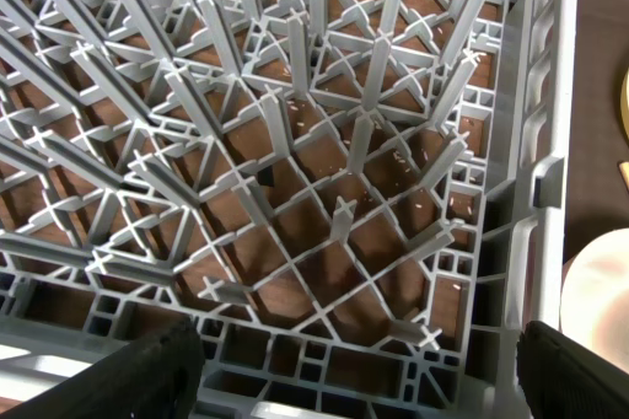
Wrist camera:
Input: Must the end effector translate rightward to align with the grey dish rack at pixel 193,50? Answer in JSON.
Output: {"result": false}
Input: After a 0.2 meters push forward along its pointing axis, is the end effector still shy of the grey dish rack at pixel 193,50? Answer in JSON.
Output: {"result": true}
